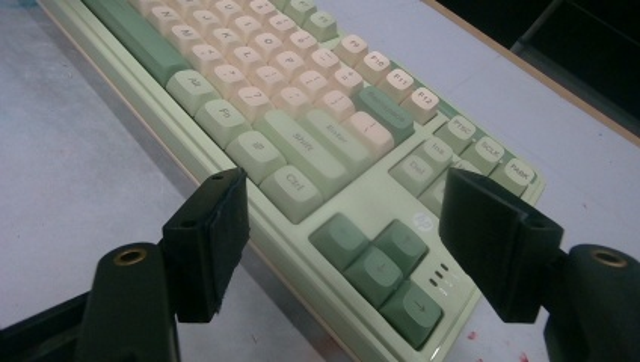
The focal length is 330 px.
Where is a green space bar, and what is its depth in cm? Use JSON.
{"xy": [150, 49], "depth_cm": 16.1}
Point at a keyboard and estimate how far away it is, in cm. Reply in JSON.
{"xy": [263, 92], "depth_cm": 17.0}
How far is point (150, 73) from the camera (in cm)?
16.2
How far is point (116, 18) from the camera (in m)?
0.17
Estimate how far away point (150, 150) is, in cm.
15.9
